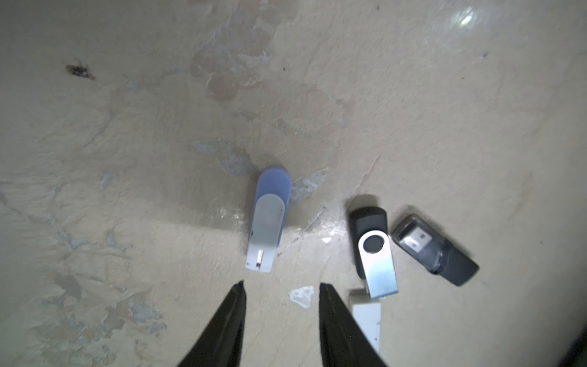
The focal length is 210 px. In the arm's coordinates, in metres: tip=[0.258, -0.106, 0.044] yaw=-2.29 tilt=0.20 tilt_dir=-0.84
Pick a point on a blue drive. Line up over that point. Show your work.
Blue drive: pixel (270, 220)
Spot straight below the gripper: (286, 251)
Gap right in the image ≈ -0.009 m
Gap up in the image ≈ 0.024 m
Image right, in the arm's axes = (cos(yaw), sin(yaw)) = (cos(-2.29), sin(-2.29)) = (-0.659, -0.752)
Image up, in the arm's axes = (-sin(yaw), cos(yaw)) = (0.752, -0.659)
Move = gap right × image right + gap up × image up = -0.009 × (-0.659, -0.752) + 0.024 × (0.752, -0.659) = (0.024, -0.009) m
New position = tip + move = (0.258, -0.106) + (0.024, -0.009) = (0.282, -0.115) m
Length of the move = √(0.024² + (-0.009)²) = 0.026 m
Lined up to begin with (within 0.02 m)? 0.026 ≥ 0.02, so no
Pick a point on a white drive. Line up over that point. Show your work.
White drive: pixel (365, 315)
Spot straight below the gripper: (286, 251)
Gap right in the image ≈ 0.051 m
Gap up in the image ≈ -0.042 m
Image right, in the arm's axes = (cos(yaw), sin(yaw)) = (cos(-2.29), sin(-2.29)) = (-0.659, -0.752)
Image up, in the arm's axes = (-sin(yaw), cos(yaw)) = (0.752, -0.659)
Move = gap right × image right + gap up × image up = 0.051 × (-0.659, -0.752) + (-0.042) × (0.752, -0.659) = (-0.065, -0.011) m
New position = tip + move = (0.258, -0.106) + (-0.065, -0.011) = (0.193, -0.117) m
Length of the move = √((-0.065)² + (-0.011)²) = 0.066 m
Lined up to begin with (within 0.02 m)? 0.066 ≥ 0.02, so no
